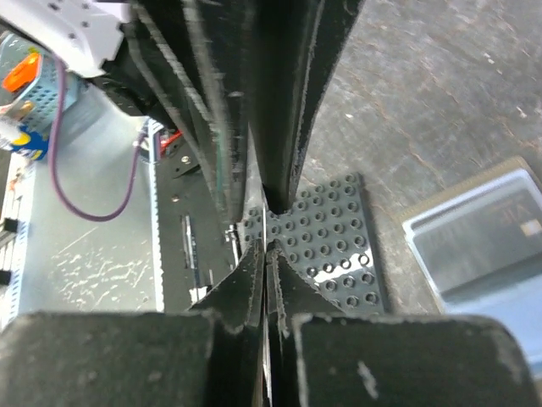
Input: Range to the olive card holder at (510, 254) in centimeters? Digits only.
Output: 25.3
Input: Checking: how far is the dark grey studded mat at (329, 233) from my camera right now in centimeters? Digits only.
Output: 32.8
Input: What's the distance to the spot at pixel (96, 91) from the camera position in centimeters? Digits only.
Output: 71.9
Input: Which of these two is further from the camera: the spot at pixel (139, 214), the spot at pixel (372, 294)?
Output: spot at pixel (139, 214)
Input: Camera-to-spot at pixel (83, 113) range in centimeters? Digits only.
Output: 72.0
